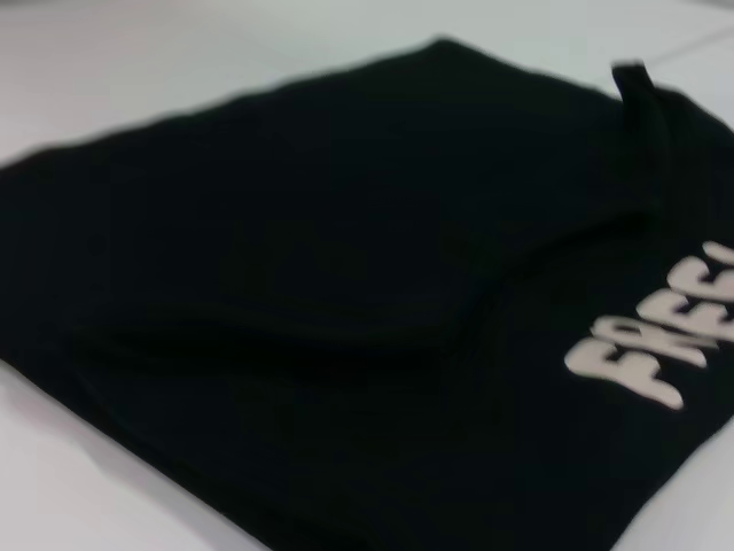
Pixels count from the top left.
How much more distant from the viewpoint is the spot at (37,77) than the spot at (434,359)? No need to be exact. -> 28 cm.
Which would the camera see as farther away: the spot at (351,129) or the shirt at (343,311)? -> The spot at (351,129).
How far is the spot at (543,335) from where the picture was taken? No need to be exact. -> 33 cm.
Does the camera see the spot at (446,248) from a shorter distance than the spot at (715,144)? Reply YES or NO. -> YES.
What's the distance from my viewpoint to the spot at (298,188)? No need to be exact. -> 45 cm.
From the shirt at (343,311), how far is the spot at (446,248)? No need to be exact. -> 8 cm.
